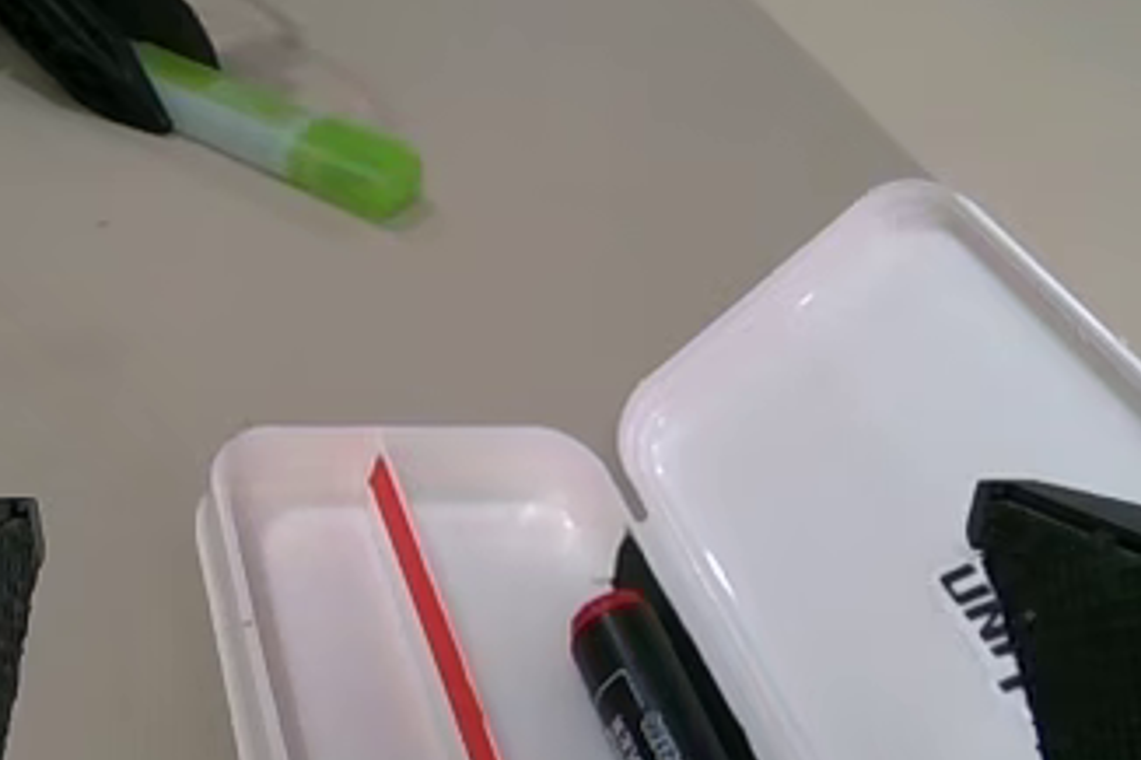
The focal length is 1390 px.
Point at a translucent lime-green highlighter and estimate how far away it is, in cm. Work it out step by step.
Location: (362, 169)
Edges: (152, 76), (417, 194)
Apparent span = sqrt((417 - 152)^2 + (194 - 76)^2) = 290 px
Physical span ≈ 9.3 cm
Depth = focal length * physical span / apparent span = 1390 * 9.3 / 290 = 44.6 cm
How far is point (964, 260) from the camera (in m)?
0.272
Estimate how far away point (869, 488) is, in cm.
27.5
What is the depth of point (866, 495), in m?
0.275
